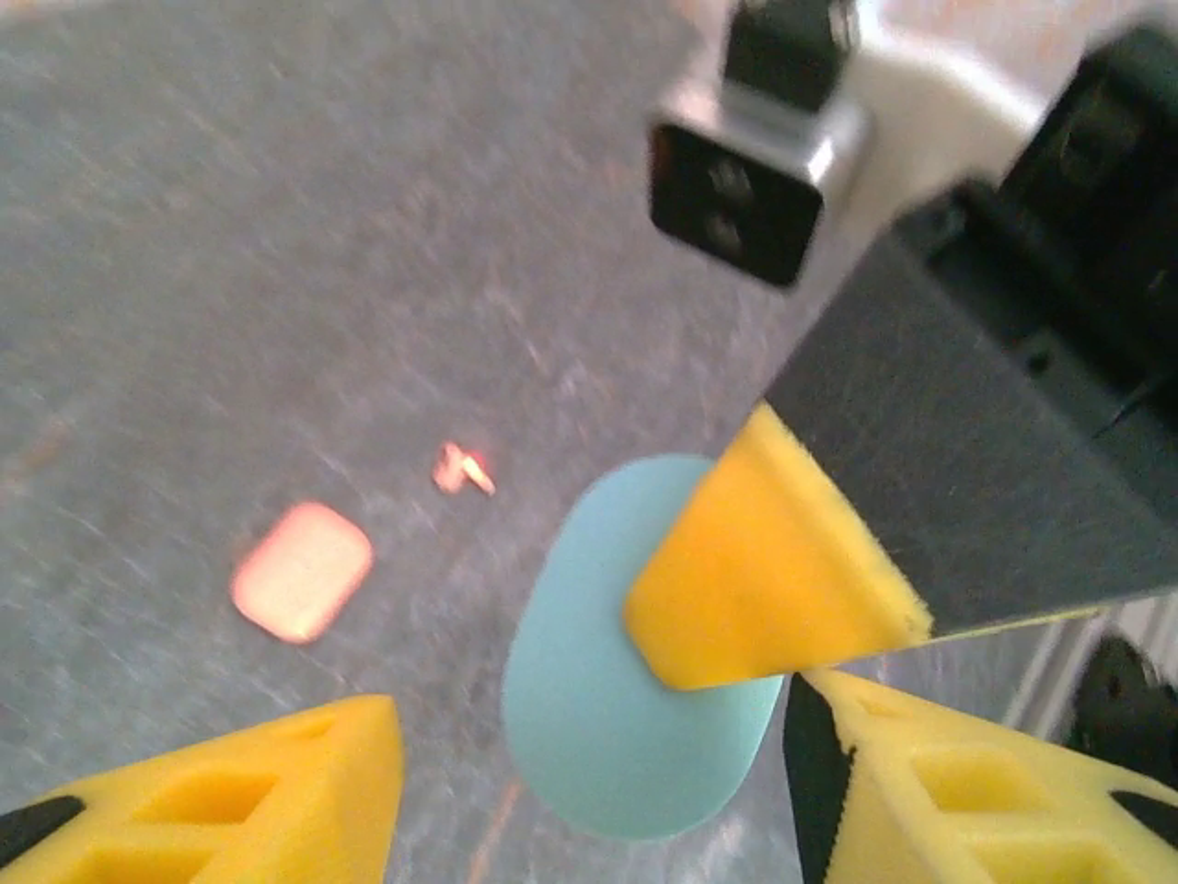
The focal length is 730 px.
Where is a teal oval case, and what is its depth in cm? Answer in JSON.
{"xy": [635, 759], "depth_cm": 10.5}
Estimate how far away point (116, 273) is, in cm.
37.3
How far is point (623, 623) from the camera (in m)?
0.110
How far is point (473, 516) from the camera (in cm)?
38.5
